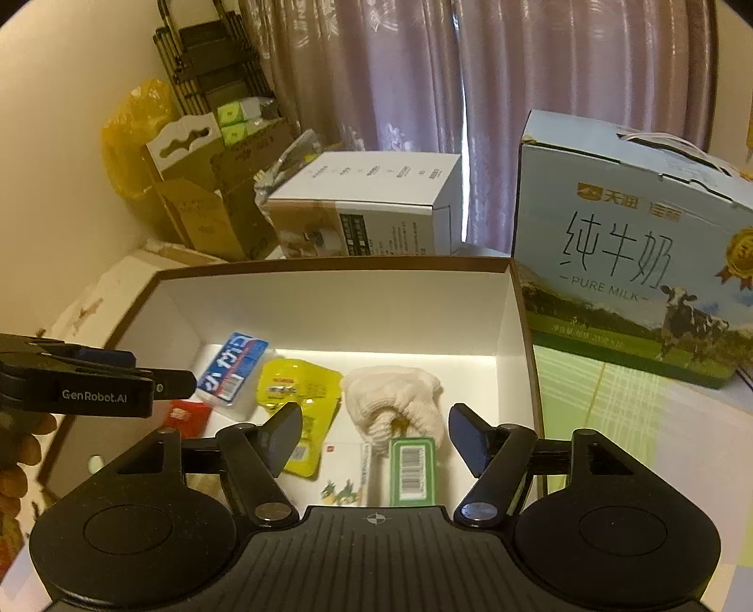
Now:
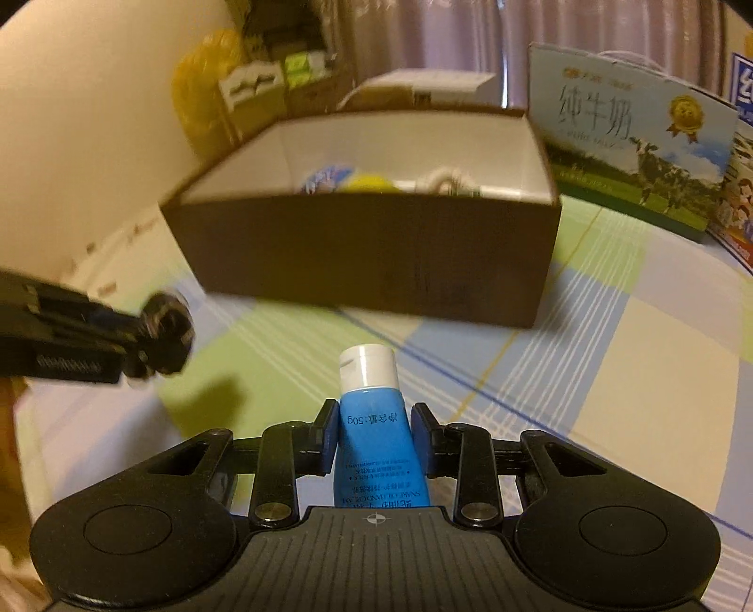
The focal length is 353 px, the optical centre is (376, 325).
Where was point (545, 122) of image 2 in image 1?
[538, 263]
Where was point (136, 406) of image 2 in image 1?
out of view
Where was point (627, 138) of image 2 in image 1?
[658, 286]
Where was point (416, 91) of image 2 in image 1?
[343, 212]
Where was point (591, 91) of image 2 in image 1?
[618, 221]
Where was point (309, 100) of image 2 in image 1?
[242, 162]
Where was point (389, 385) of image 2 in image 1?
out of view
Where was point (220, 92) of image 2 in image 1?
[150, 156]
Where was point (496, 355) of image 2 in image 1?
out of view
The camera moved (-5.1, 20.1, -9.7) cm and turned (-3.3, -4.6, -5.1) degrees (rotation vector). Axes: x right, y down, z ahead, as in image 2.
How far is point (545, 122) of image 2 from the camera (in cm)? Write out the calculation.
In image 1: (538, 263)
Lens distortion: too large to triangulate
Depth by eye ≈ 34.8 cm
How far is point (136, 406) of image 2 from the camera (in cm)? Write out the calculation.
In image 1: out of view, so can't triangulate
Depth by eye ≈ 26.5 cm
